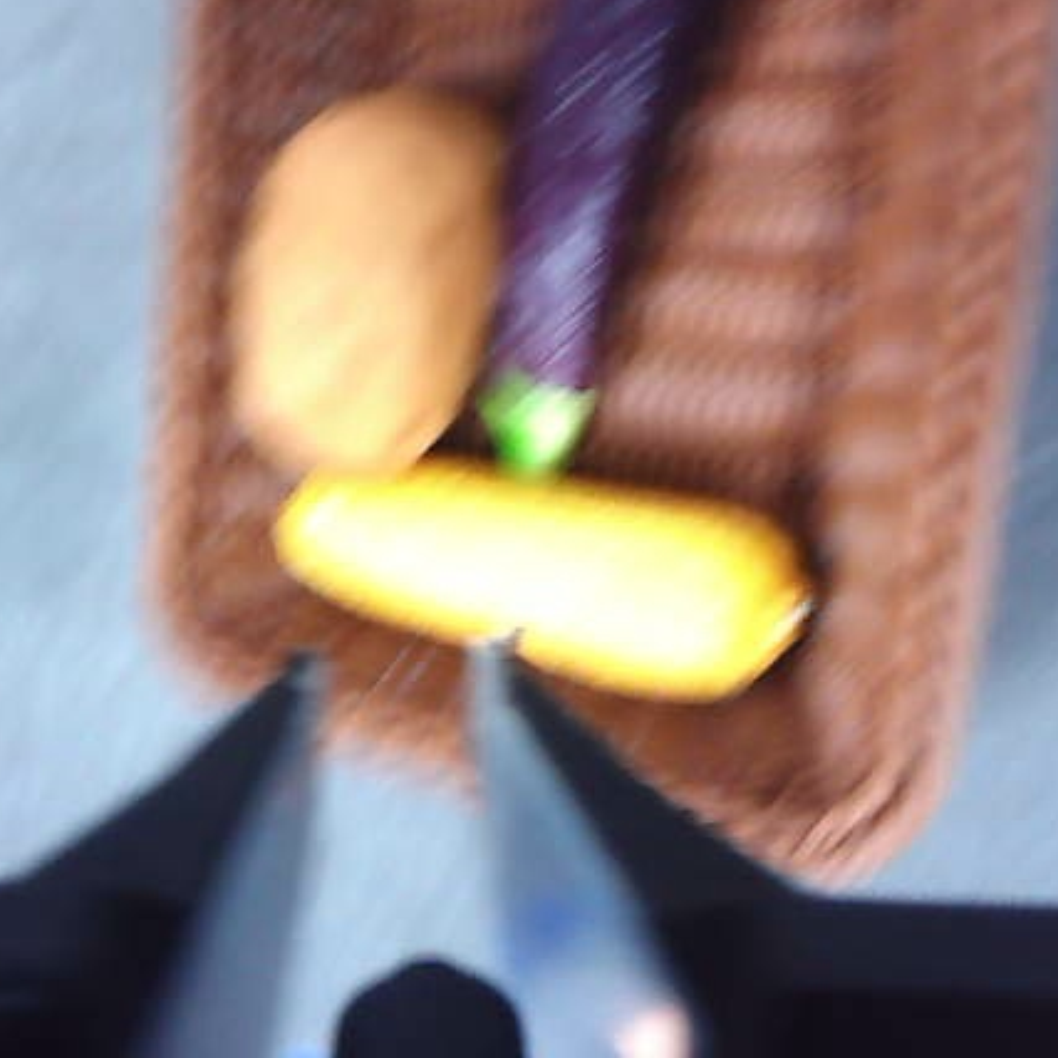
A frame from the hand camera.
Suppose the potato and a cup placed at the exact middle of the image trade positions. Which way does the potato travel, right or left?
Right.
Which side of the potato would I tap, right or left as seen in the image, to move it closer to the eggplant?
Left.
